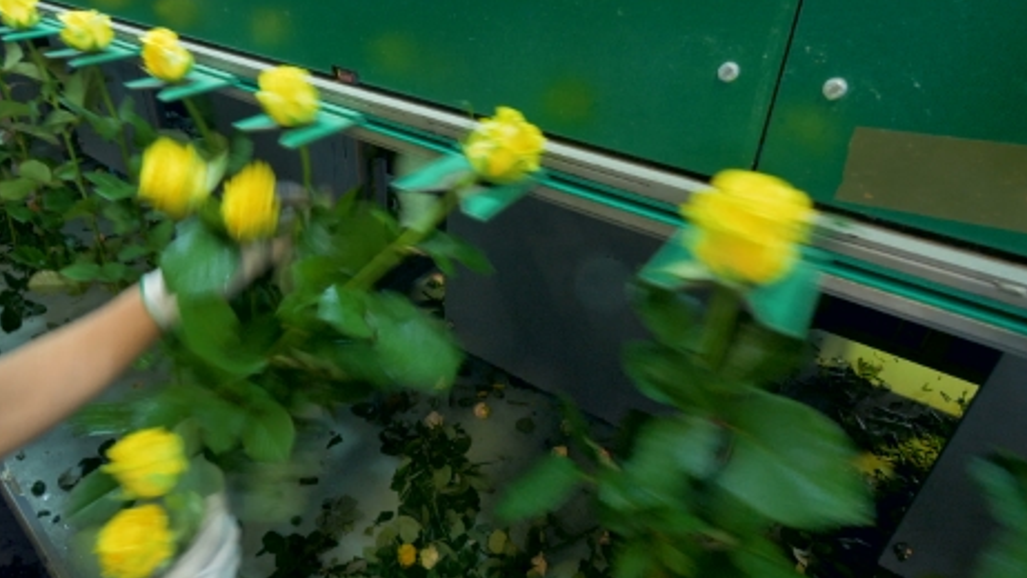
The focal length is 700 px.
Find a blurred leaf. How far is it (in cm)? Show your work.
Position in the image: (792, 465)
Endpoints: (728, 407), (863, 523)
Span in the image = √((863 - 728)² + (523 - 407)²) = 178 px
True span ≈ 7.4 cm
Distance = focal length × true span / span in the image = 700 × 7.4 / 178 = 29.1 cm
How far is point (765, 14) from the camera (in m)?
0.367
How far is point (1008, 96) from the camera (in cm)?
31.8
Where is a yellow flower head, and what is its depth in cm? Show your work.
Position in the image: (748, 225)
Endpoints: (681, 212), (808, 227)
Span in the image = √((808 - 681)² + (227 - 212)²) = 128 px
True span ≈ 4.9 cm
Distance = focal length × true span / span in the image = 700 × 4.9 / 128 = 26.8 cm
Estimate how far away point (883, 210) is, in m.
0.367
